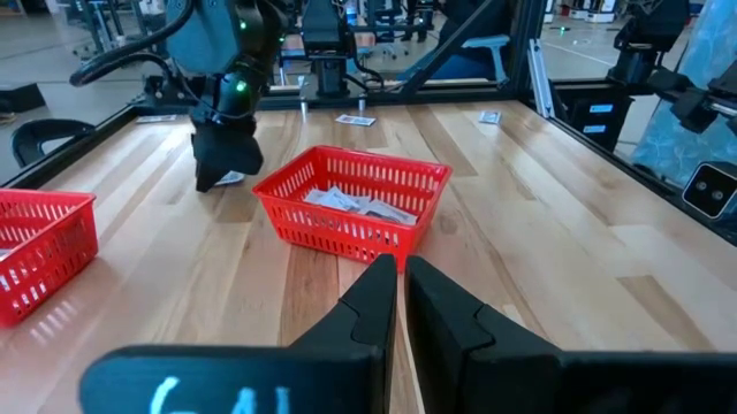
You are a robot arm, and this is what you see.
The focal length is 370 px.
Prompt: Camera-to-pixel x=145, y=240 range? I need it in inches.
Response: 14.1in

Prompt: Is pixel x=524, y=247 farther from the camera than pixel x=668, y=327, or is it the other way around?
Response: pixel x=524, y=247

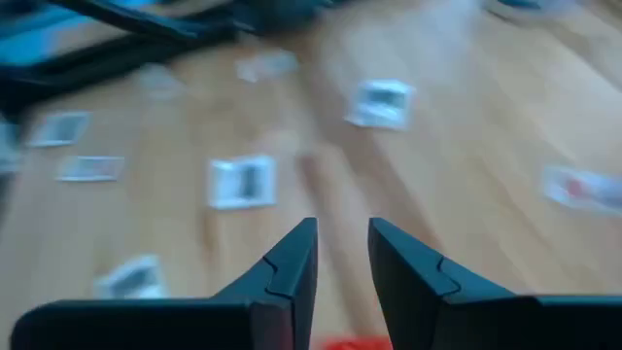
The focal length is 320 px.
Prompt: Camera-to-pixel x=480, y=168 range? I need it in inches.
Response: 10.9in

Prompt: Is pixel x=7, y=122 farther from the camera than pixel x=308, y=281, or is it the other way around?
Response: pixel x=7, y=122

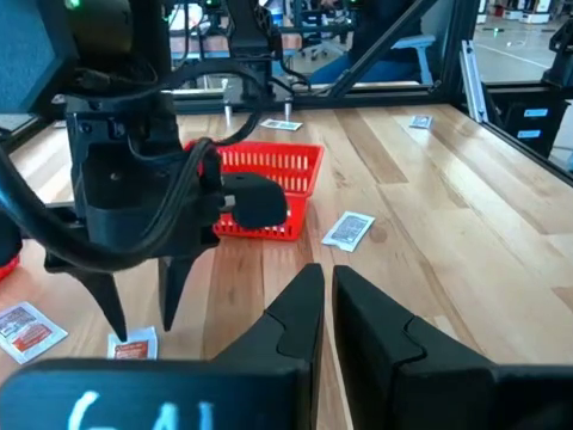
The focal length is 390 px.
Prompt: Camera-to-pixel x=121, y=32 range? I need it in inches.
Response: 6.7in

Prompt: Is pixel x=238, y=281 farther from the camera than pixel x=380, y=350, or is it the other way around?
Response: pixel x=238, y=281

